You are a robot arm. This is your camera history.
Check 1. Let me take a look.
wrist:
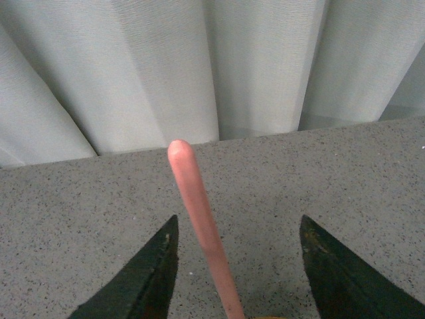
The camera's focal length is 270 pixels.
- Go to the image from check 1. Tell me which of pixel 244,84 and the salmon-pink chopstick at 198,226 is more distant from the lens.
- Pixel 244,84
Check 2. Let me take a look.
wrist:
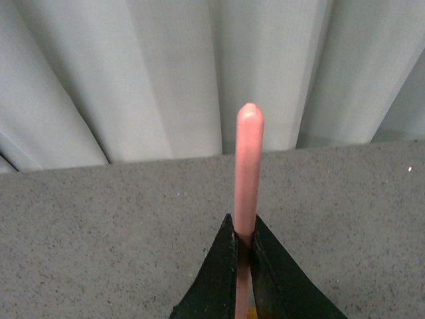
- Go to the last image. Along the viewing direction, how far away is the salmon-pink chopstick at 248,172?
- 7.8 cm
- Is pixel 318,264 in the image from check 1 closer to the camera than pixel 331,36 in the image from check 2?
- Yes
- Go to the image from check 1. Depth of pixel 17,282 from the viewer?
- 26.6 cm
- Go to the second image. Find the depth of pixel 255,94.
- 31.4 cm
